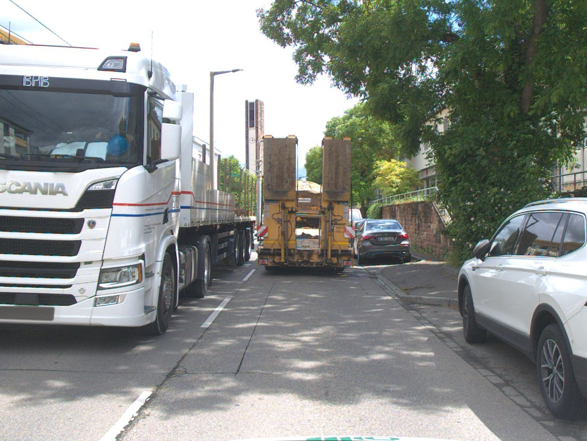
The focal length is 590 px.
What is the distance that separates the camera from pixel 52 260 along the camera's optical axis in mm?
6853

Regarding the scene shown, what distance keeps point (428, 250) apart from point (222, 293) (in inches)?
452

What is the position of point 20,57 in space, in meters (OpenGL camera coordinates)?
(-3.03, 1.72, -6.72)

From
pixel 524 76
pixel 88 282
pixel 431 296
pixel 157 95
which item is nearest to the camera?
pixel 88 282

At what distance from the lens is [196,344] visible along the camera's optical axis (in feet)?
23.9

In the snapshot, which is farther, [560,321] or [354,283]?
[354,283]

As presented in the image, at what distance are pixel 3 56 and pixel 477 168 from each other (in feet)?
30.5

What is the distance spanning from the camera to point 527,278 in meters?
5.28

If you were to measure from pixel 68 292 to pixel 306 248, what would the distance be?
9.19 meters

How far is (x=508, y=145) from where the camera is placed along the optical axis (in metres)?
12.8

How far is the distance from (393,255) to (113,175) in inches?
556

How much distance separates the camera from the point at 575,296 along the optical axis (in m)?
4.26

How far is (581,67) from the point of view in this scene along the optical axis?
11.0 meters

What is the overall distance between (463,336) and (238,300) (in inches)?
183

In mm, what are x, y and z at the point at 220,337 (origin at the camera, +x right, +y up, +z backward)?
(-937, -1443, -7711)

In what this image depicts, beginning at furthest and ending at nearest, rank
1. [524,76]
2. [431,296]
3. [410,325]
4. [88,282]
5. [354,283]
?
[354,283] → [524,76] → [431,296] → [410,325] → [88,282]

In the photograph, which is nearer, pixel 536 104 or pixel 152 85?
pixel 152 85

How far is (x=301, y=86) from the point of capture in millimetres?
19136

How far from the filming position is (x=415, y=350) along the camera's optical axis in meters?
6.87

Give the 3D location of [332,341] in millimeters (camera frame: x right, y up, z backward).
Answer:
(493, -1455, -7475)

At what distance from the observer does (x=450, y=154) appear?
1283 cm

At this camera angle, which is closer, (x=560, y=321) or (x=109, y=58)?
(x=560, y=321)

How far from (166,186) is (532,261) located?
453cm
